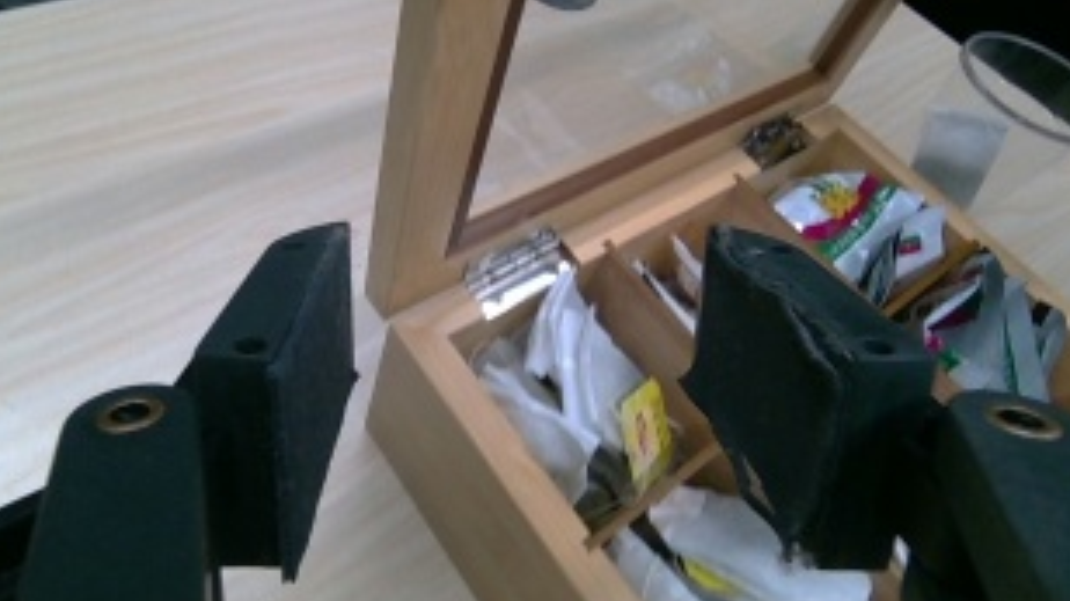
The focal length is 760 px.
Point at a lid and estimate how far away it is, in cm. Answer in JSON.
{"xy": [620, 46], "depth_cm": 23.4}
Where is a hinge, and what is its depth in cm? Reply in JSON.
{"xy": [512, 272], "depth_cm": 23.7}
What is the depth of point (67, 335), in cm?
27.3
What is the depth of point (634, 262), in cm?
26.5
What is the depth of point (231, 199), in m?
0.323
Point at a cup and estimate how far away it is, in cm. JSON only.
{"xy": [1050, 112], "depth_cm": 34.4}
